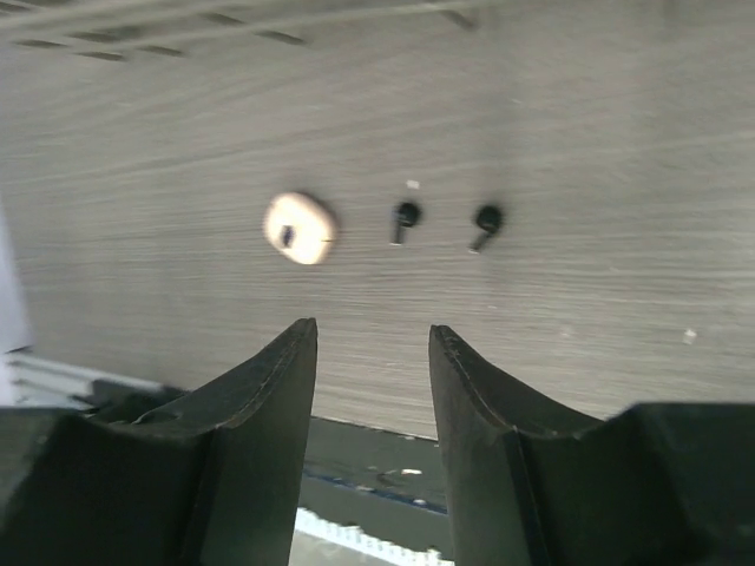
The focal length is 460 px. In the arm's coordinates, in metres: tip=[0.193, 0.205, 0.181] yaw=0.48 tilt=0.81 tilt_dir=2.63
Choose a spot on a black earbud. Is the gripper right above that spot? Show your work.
Black earbud: pixel (488, 218)
Spot straight below the gripper: (507, 261)
Error right in the image ≈ -0.010 m
Error up in the image ≈ 0.026 m
Image right, in the arm's axes = (cos(yaw), sin(yaw)) = (cos(0.48), sin(0.48)) = (0.887, 0.462)
Image up, in the arm's axes = (-sin(yaw), cos(yaw)) = (-0.462, 0.887)
Move = error right * image right + error up * image up = -0.010 * (0.887, 0.462) + 0.026 * (-0.462, 0.887) = (-0.021, 0.018) m
Goal = tip + move = (0.193, 0.205) + (-0.021, 0.018) = (0.172, 0.223) m
Length of the move = sqrt((-0.021)^2 + 0.018^2) = 0.028 m
Lined up (within 0.02 m)? 0.028 >= 0.02, so no
